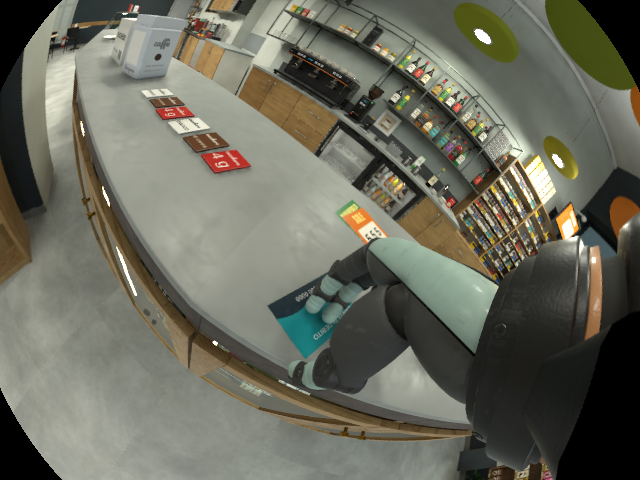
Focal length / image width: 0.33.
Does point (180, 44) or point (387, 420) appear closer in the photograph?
point (387, 420)

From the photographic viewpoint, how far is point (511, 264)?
2287 mm

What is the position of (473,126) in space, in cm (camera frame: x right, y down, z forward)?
(173.8, -128.5, 172.1)

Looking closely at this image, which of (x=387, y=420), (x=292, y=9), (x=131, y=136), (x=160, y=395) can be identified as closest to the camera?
(x=131, y=136)

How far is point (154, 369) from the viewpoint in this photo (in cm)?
70.9

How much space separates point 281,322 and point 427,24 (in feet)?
10.519

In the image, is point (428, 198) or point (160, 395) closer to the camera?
point (160, 395)

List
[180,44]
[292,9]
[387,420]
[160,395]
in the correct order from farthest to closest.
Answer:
[180,44]
[292,9]
[160,395]
[387,420]

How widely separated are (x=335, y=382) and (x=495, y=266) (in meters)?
3.849

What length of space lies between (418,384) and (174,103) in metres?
0.552

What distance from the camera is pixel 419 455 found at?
3.401 ft

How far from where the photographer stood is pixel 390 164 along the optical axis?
2.077 metres

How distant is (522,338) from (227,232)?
0.206 metres

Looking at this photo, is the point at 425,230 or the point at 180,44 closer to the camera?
the point at 425,230

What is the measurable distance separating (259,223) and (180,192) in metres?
0.091

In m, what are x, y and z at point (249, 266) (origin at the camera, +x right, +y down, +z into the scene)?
(-0.062, 0.023, 0.178)

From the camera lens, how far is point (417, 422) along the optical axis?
1.003 ft

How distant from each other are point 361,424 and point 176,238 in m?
0.453

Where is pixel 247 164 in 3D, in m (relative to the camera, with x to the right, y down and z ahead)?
(-0.096, -0.100, 0.259)

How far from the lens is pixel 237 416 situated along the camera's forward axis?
0.800m

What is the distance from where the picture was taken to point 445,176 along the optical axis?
2357mm

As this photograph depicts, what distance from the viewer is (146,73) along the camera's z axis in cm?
24.1

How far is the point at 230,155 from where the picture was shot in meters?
0.250
